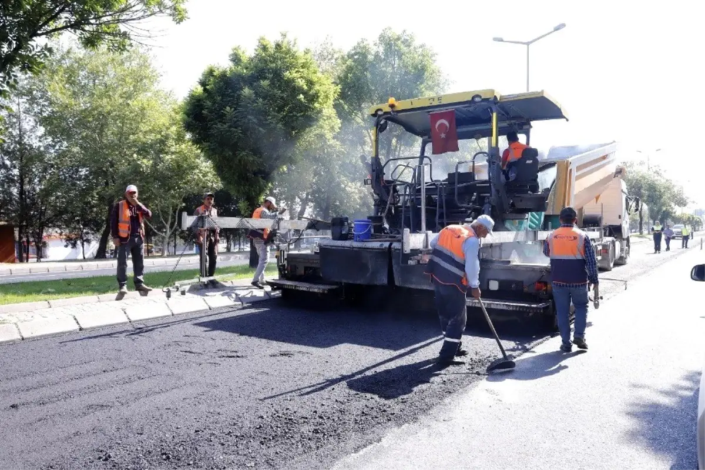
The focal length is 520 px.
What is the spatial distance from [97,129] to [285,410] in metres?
21.2

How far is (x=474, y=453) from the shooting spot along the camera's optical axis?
296 centimetres

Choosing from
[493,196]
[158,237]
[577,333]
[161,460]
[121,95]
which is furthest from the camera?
[158,237]

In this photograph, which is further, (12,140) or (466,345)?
(12,140)

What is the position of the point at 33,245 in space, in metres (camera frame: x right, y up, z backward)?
(-19.31, -0.61, -31.64)

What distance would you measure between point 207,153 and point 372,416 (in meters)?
10.5

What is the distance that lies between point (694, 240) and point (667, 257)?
30.4m

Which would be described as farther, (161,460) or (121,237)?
(121,237)

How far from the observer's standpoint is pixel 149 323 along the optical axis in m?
6.23

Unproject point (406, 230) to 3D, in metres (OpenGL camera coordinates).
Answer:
(0.56, 0.04, -5.39)

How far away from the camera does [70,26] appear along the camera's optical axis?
705 centimetres

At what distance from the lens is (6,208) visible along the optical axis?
25812 mm

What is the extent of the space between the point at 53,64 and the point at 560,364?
23.2 meters

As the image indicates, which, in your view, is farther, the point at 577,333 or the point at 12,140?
the point at 12,140

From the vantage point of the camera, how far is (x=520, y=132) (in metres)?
7.44

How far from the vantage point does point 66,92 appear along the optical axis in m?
20.9

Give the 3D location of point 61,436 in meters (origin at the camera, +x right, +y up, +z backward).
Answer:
(-1.72, -1.19, -3.08)

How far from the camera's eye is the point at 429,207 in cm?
693

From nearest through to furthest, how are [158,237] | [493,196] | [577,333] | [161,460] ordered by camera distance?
[161,460], [577,333], [493,196], [158,237]

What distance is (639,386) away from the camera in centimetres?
418

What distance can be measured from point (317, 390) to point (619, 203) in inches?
437

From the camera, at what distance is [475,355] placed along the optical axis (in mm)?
5035

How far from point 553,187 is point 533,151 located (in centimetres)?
75
